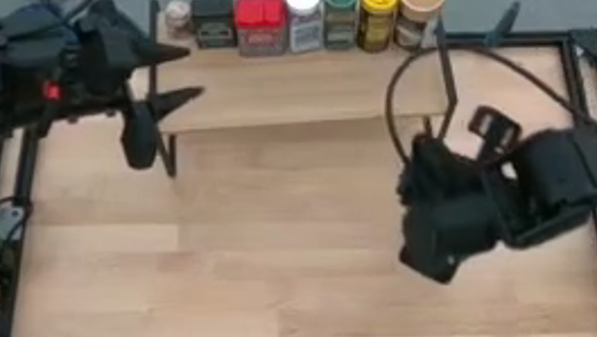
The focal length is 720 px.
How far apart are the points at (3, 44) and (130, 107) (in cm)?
15.5
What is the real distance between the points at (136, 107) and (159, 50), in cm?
8.7
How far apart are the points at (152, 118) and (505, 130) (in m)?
0.36
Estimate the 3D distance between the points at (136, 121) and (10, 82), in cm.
12.5
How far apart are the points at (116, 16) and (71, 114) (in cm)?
11.8
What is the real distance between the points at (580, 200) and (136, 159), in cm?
43.0
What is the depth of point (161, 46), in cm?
80.4
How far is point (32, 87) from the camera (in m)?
0.68
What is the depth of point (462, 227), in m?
0.60
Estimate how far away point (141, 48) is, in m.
0.79
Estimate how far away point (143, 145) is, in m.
0.73
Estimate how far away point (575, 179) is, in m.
0.56
